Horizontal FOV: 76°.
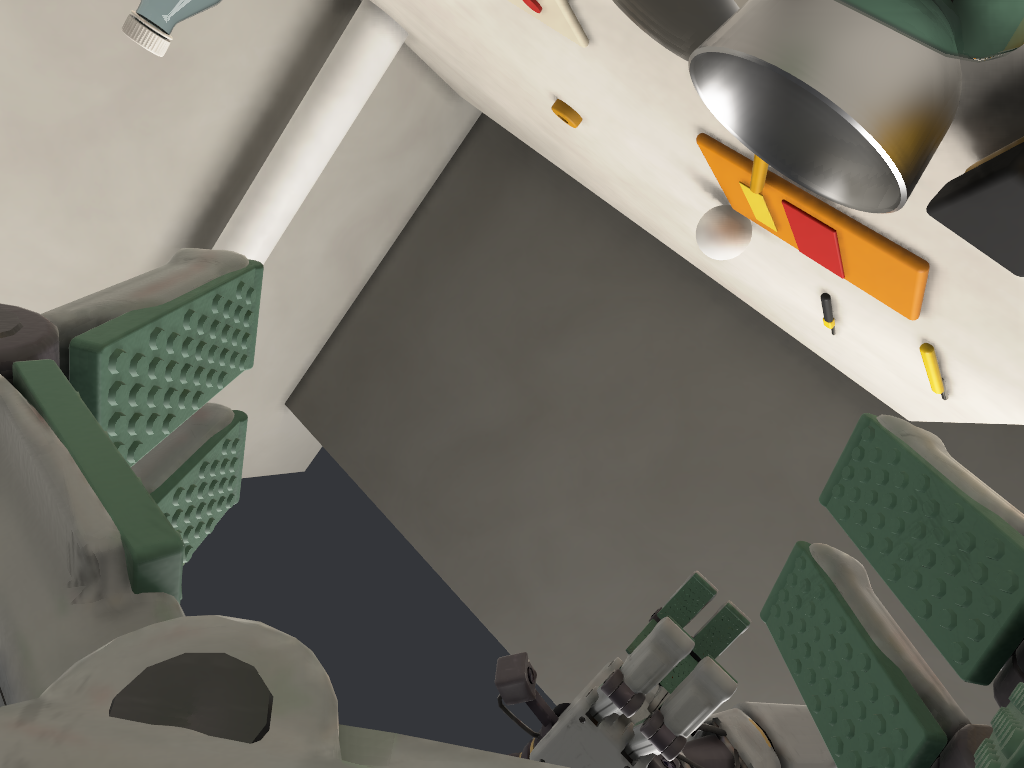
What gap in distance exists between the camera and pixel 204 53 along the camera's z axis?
127.4 cm

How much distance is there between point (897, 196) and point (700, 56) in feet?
0.30

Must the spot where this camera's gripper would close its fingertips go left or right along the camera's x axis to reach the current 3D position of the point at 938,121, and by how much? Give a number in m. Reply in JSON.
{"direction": "right", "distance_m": 0.139}

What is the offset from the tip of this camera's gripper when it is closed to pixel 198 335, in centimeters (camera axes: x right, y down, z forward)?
(-5.1, -2.1, -3.2)

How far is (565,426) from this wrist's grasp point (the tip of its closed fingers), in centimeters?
171.7

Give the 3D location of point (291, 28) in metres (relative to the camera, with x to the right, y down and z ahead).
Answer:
(-0.463, -0.746, 1.369)

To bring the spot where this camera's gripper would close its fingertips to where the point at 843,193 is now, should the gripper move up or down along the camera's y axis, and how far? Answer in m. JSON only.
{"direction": "up", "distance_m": 0.097}

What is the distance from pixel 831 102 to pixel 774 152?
96 millimetres

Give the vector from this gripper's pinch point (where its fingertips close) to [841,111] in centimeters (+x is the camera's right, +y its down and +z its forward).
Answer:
(10.0, -10.1, 8.0)

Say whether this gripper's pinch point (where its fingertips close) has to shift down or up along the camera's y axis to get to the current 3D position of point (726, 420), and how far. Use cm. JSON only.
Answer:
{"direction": "down", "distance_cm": 7.9}

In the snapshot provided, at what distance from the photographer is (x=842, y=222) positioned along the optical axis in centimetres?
48.3

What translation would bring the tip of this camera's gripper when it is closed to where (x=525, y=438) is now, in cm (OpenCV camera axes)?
(3.4, 14.3, 175.4)

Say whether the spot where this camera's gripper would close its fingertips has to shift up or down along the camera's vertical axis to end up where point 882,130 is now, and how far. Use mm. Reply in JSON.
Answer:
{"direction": "up", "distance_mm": 96}

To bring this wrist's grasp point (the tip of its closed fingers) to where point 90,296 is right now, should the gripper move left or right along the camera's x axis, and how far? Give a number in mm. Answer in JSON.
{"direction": "left", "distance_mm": 60}

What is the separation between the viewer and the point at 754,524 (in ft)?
5.34

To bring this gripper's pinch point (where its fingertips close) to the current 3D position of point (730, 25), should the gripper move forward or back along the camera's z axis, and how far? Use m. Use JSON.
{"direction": "forward", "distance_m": 0.105}

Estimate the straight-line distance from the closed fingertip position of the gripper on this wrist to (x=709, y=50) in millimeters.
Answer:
184

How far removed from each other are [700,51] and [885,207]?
0.10 meters

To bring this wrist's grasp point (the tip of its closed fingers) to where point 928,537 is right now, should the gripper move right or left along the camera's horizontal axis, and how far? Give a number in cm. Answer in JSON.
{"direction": "right", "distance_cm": 5.9}

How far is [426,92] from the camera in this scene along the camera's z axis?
1768 mm
